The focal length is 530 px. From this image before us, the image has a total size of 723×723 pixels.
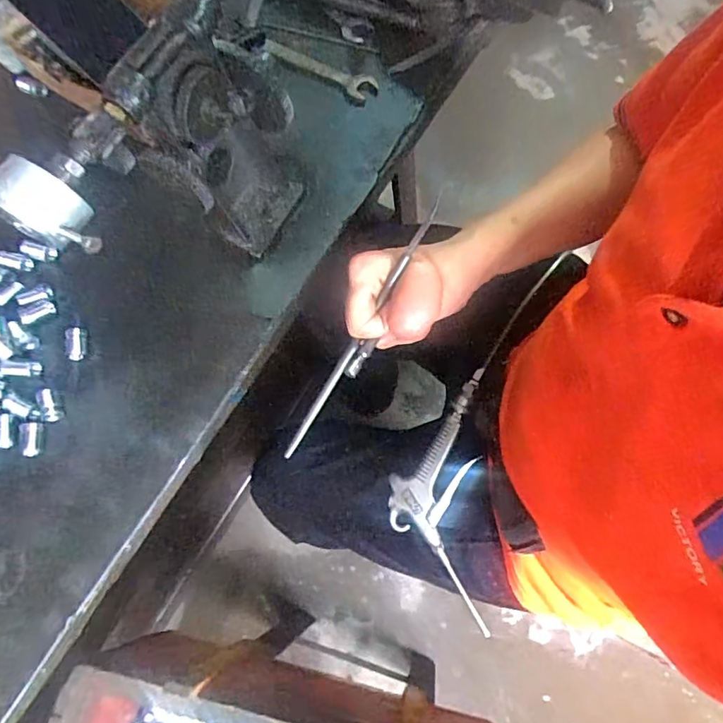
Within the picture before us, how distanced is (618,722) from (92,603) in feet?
2.777

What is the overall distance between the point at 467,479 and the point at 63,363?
37.1 cm

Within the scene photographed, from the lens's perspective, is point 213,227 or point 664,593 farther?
point 213,227

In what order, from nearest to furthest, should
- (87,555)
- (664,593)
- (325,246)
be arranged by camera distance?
(664,593), (87,555), (325,246)

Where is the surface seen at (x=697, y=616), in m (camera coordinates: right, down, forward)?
(0.147, 0.111, 0.212)

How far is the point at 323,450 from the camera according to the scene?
595 mm

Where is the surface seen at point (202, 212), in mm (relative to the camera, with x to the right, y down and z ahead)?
(-131, -128, 475)

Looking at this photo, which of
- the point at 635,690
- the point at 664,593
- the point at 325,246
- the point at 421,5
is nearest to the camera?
the point at 664,593

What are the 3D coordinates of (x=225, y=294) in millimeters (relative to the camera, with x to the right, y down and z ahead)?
(-112, -59, 479)

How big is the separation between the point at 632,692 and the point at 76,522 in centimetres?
88.9

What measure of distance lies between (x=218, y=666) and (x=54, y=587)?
16.4 cm

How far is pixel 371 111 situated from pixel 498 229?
0.263m

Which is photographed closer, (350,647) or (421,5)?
(421,5)

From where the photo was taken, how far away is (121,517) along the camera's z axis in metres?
0.448

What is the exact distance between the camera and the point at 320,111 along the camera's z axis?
0.531 metres

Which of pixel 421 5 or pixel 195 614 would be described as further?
pixel 195 614

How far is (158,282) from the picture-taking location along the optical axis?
0.474 m

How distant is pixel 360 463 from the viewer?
57.5 centimetres

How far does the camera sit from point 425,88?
0.565m

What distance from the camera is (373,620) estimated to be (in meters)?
0.932

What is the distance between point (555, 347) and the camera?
1.244 feet

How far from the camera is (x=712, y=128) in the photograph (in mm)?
224

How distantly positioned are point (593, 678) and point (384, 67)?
3.191 ft
